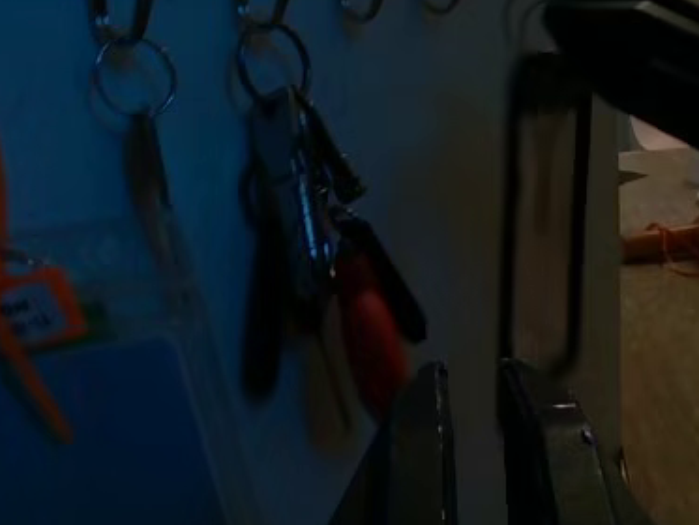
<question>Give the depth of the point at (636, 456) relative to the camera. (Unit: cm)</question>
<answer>Maybe 43.3 cm.</answer>
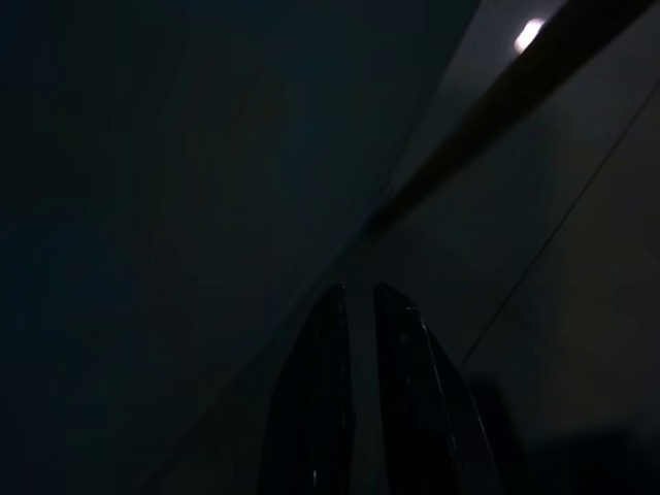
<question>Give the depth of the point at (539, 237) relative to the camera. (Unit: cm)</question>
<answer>Maybe 74.0 cm.</answer>
